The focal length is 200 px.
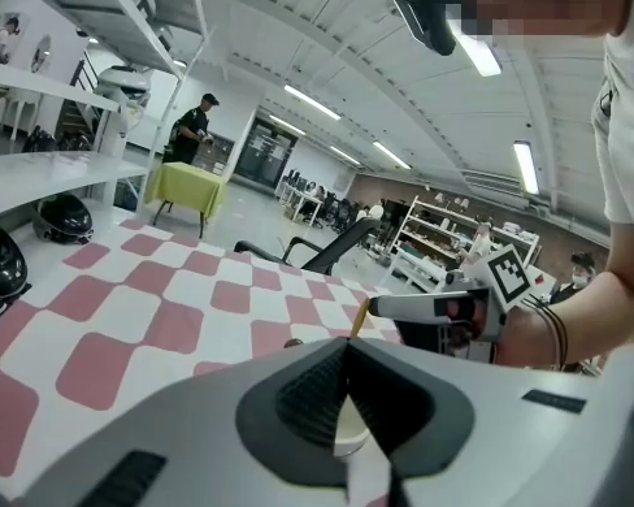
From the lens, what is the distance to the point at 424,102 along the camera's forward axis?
2174mm

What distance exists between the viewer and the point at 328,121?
14.277 ft

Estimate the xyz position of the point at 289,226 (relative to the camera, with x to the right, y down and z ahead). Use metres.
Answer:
(-0.607, -0.571, 4.211)

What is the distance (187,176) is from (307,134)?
13.201 ft

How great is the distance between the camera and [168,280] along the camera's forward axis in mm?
287

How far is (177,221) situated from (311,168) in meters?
3.651

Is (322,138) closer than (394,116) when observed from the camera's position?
No

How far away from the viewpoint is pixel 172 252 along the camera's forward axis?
354 mm

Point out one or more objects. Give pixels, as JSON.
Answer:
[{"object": "cup", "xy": [348, 433]}]

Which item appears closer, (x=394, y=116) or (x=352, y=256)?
(x=394, y=116)

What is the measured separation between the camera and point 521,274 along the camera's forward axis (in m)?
0.162

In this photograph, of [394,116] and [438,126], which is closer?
[438,126]

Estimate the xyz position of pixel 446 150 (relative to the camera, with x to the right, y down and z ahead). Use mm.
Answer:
(2377, -1939, 2915)

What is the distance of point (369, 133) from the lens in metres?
4.232

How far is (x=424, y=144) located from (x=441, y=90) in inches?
69.66

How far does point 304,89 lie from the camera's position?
3.367 metres

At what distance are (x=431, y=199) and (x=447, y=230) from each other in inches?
35.80

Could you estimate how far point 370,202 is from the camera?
16.149 ft
